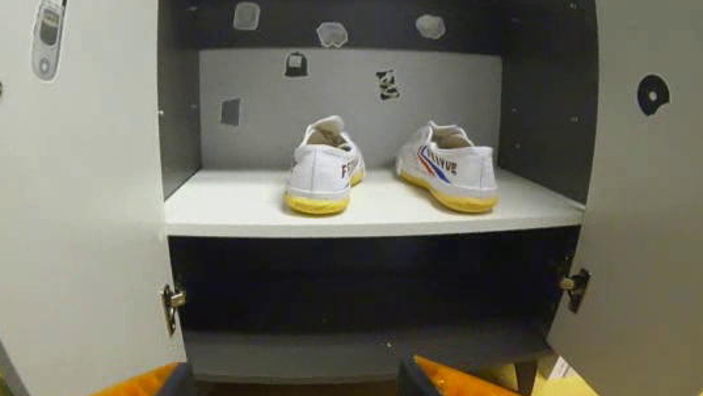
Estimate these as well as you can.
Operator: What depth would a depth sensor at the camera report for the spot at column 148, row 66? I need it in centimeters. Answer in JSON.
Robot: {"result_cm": 30.8}
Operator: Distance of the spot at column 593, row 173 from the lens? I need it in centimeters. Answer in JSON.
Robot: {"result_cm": 42.8}
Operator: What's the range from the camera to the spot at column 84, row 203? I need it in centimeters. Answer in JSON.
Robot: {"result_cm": 21.7}
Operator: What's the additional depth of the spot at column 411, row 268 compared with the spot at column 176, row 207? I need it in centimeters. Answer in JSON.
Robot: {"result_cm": 29.3}
